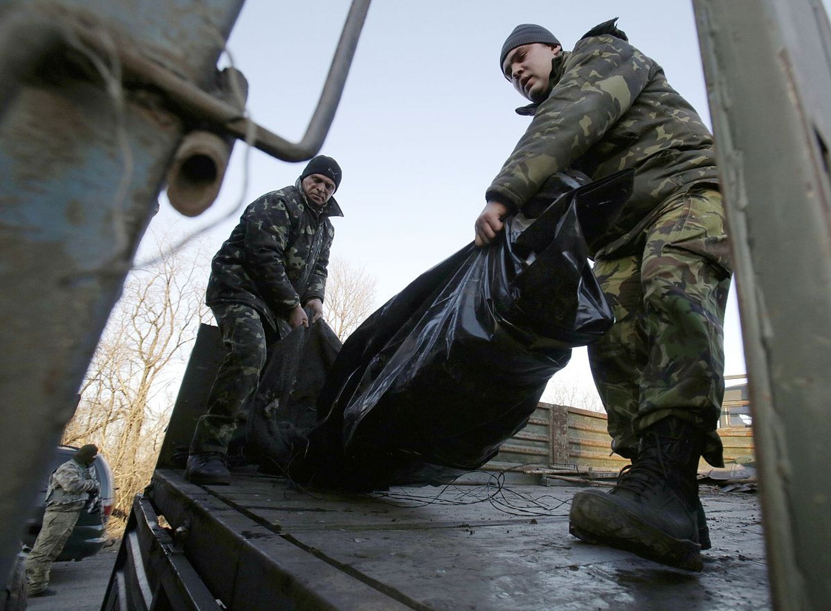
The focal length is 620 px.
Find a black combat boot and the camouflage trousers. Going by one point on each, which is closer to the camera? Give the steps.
Black combat boot: at (650, 500), depth ≈ 139.5 cm
Camouflage trousers: at (666, 324), depth ≈ 155.5 cm
Compare the depths: 139.5 < 155.5
Answer: black combat boot
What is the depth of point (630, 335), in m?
1.925
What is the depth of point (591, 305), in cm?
142.7
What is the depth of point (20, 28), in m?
0.614
